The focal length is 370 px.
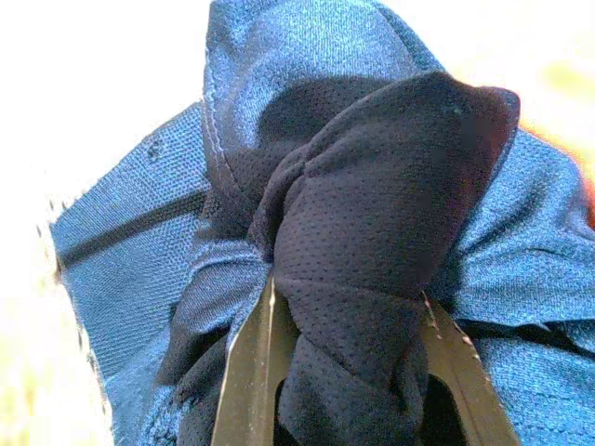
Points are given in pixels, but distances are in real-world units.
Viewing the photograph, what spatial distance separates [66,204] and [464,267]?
13.6 cm

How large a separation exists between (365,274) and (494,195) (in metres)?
0.05

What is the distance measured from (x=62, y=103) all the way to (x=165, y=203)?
0.183ft

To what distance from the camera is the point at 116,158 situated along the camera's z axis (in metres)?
0.14

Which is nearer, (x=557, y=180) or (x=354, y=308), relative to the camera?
(x=354, y=308)

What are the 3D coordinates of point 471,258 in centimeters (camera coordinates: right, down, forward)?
(4.7, 0.9, 9.7)

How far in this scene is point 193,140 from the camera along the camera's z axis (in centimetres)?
10.9

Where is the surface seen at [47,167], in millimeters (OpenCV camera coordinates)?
(-89, -21, 129)

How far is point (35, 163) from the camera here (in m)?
0.12

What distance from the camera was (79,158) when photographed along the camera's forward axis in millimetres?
137

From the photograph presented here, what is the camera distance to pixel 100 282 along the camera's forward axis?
12.7cm

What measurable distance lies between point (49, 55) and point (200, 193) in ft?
0.23

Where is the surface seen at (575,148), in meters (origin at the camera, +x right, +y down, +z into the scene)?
(0.088, -0.025, 0.113)

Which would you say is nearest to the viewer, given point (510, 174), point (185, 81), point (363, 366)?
point (363, 366)

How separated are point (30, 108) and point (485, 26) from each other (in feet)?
0.56

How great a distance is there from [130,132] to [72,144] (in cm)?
2.1

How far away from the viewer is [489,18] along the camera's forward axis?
0.14 m

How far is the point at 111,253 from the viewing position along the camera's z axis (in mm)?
123

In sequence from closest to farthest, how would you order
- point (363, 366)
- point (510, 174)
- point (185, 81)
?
point (363, 366) → point (510, 174) → point (185, 81)

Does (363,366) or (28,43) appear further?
(28,43)

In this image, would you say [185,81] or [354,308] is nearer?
[354,308]

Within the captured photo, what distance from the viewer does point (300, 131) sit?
0.10m

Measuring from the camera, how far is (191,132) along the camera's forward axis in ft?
0.35
